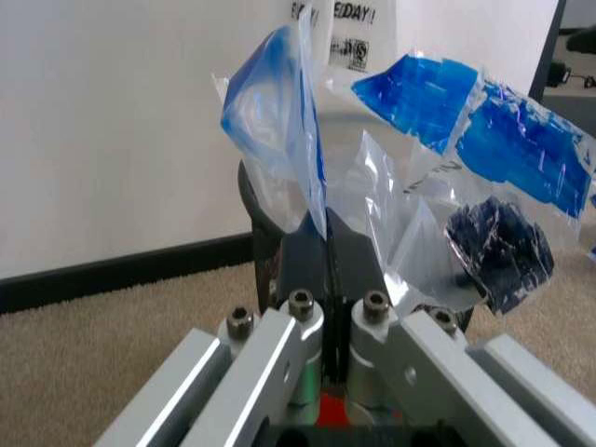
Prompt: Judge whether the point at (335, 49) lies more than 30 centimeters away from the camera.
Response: Yep

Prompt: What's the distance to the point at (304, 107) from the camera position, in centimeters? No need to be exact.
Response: ~12 centimeters

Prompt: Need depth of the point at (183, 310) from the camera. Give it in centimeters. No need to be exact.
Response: ~52 centimeters

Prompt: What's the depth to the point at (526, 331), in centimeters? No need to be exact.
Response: ~51 centimeters

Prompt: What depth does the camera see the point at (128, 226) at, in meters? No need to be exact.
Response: ~0.51 meters

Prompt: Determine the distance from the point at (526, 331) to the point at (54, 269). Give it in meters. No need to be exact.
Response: ~0.80 meters

